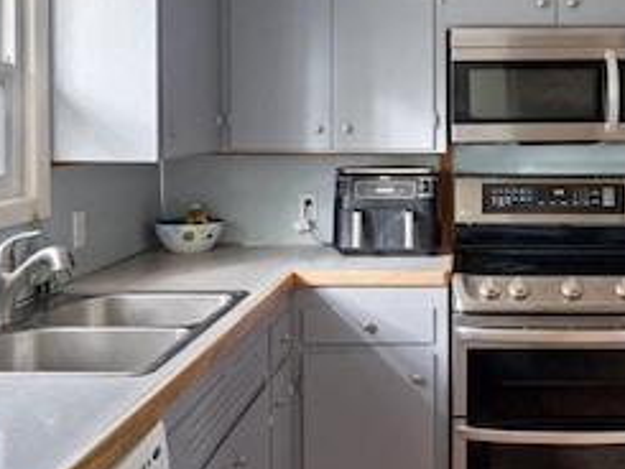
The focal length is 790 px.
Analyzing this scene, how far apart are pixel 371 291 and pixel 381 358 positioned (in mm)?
213

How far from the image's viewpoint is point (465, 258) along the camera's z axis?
114 inches

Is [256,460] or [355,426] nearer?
[256,460]

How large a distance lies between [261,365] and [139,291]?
15.6 inches

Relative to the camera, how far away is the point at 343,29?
280 centimetres

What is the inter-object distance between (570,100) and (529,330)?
32.9 inches

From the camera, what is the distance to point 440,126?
2779mm

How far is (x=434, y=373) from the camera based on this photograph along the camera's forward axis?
2553mm

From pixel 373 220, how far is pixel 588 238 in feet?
2.70

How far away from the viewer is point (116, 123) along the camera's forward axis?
7.95 feet

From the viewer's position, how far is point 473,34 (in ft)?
8.80

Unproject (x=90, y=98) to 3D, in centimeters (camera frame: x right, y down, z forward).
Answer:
(-63, -41, 243)

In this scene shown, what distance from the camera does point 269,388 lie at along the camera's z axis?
2345mm

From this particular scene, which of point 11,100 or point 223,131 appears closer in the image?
point 11,100

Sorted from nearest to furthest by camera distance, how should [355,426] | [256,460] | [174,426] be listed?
[174,426] < [256,460] < [355,426]

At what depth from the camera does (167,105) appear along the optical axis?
2.43 metres

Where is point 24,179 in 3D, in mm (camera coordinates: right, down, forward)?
(-777, -166, 2383)

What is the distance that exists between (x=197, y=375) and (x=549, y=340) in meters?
1.19

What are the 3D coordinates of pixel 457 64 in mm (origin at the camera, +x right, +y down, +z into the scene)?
(517, -601, 2713)

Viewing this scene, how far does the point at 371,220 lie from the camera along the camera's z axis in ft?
9.40

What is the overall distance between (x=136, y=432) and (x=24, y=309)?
907mm

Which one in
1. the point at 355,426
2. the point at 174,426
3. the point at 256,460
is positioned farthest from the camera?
the point at 355,426
